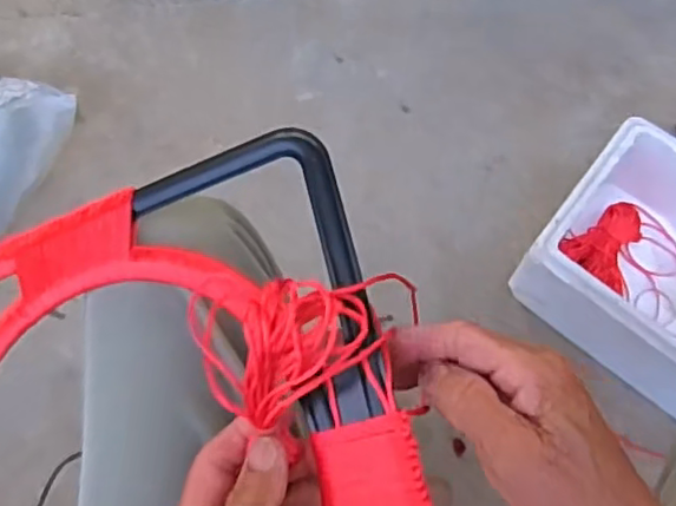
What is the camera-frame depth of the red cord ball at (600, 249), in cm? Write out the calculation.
Opposite edges: (559, 242), (627, 292)
Actual span across the line of sight ~ 10.2 cm
Span in pixels = sqrt((627 - 559)**2 + (292 - 242)**2) = 84 px
Focal length ~ 730 px
Distance from the camera = focal length * actual span / span in pixels = 730 * 10.2 / 84 = 88.6 cm
